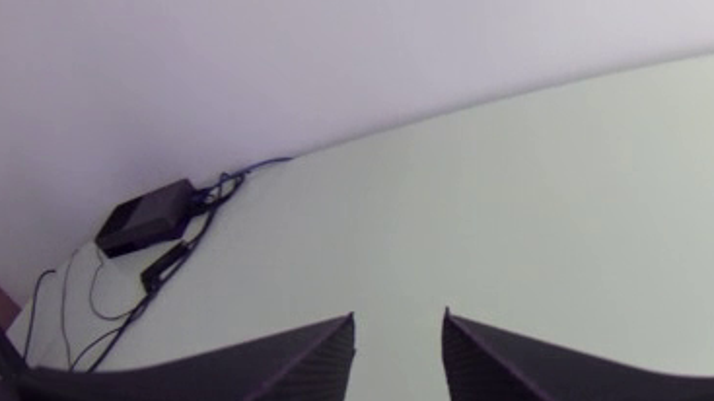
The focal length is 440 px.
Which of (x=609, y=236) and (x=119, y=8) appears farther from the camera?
(x=119, y=8)

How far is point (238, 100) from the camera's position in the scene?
0.749m

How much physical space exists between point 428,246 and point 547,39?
381mm

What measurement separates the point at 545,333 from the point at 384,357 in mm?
157

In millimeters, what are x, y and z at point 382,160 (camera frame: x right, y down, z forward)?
(39, -62, 684)

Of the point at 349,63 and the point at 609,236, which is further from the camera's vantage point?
the point at 349,63

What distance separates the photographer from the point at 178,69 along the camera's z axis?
28.22 inches

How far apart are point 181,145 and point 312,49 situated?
0.340 m

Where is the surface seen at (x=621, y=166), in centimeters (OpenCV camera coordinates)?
(31.7, -4.3, 46.4)

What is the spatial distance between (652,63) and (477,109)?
0.320 metres

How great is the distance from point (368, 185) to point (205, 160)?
383 millimetres

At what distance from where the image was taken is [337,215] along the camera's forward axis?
2.047ft

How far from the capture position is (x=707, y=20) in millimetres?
516

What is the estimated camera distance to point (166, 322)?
603 millimetres

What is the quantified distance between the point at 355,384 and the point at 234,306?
23.3 centimetres

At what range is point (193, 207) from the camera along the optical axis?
2.641 ft

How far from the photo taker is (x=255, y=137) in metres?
0.795

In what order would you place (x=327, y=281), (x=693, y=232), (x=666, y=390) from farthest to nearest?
(x=327, y=281) → (x=693, y=232) → (x=666, y=390)

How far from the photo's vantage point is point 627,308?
336 mm

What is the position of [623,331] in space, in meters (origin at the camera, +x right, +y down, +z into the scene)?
(0.230, 0.115, 0.323)

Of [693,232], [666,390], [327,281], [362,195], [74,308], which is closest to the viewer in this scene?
[666,390]

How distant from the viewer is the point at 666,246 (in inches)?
14.17

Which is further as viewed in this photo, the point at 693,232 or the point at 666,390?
the point at 693,232
